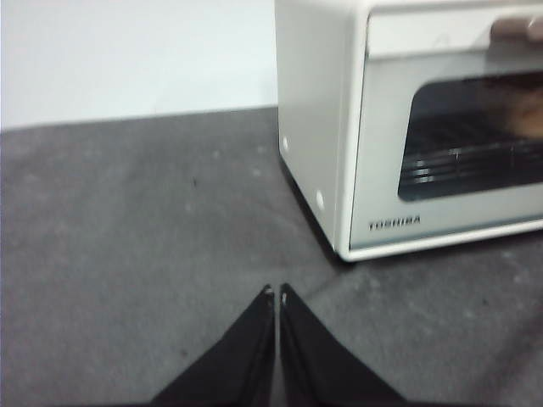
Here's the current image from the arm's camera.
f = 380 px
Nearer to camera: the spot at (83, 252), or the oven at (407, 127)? oven at (407, 127)
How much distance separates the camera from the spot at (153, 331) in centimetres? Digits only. 27.0
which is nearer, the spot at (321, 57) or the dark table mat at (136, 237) spot at (321, 57)
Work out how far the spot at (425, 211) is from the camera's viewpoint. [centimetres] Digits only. 28.5
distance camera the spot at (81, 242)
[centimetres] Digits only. 36.2
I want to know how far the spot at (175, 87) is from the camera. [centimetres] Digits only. 64.8
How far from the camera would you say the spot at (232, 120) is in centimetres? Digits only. 63.7
